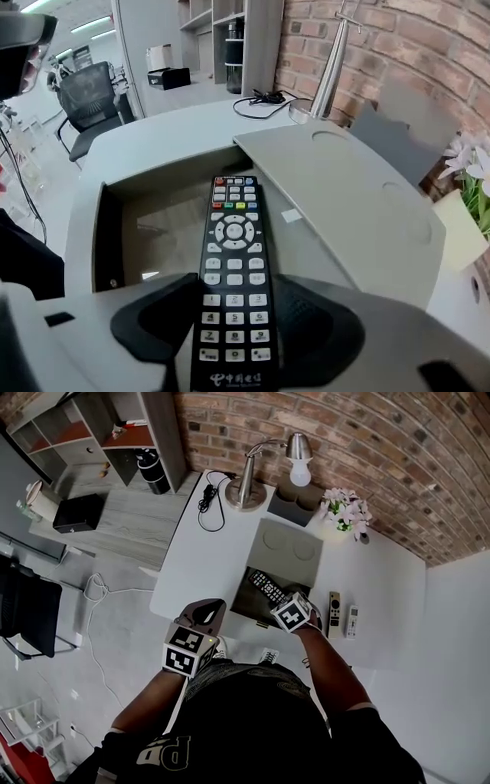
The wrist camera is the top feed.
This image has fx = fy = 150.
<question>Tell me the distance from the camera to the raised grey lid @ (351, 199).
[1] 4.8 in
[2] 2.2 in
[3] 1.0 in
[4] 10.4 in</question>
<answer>1</answer>
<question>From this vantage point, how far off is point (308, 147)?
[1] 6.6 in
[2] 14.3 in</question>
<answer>1</answer>
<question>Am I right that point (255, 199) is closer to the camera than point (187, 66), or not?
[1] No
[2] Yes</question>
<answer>2</answer>
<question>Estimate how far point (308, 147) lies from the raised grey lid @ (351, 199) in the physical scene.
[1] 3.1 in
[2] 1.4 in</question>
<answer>1</answer>
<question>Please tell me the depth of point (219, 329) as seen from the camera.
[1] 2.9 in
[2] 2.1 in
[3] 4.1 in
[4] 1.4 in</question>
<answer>1</answer>
